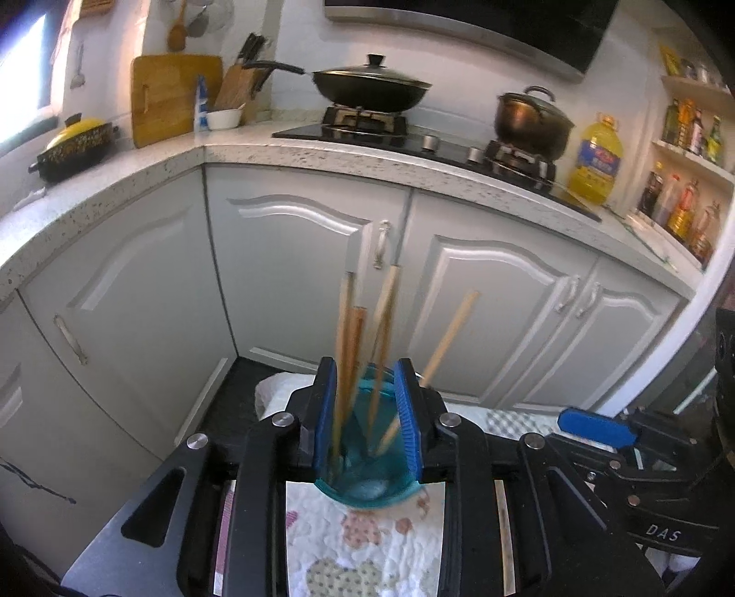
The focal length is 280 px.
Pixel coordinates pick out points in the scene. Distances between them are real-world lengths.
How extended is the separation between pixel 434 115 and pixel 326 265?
699mm

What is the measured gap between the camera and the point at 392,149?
19.47 inches

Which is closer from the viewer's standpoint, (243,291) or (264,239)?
(264,239)

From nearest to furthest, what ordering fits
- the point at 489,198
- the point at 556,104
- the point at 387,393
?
the point at 387,393 → the point at 489,198 → the point at 556,104

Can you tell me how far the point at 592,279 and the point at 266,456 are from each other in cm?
70.9

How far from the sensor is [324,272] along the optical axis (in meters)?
0.63

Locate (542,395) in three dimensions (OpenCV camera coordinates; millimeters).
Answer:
(602, 319, 778)

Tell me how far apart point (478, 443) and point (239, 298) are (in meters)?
0.78

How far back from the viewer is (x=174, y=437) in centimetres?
57.7

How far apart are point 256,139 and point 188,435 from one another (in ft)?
2.60

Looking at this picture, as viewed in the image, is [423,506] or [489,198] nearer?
[423,506]

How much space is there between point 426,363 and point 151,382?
0.71 meters

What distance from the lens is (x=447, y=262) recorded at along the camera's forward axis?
0.56m

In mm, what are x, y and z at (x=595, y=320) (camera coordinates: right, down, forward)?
(607, 52, 557)

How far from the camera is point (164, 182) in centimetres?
40.1

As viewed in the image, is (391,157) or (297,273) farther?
(297,273)

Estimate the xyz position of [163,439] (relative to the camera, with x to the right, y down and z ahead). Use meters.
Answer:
(-0.512, 0.355, 0.524)

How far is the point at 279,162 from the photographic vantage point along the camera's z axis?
462 millimetres

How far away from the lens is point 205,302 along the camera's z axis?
2.205ft

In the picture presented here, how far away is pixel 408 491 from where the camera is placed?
0.18 m

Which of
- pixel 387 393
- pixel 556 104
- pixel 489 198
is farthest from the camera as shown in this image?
pixel 556 104

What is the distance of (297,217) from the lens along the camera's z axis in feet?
1.82

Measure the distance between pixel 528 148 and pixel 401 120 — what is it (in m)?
0.35
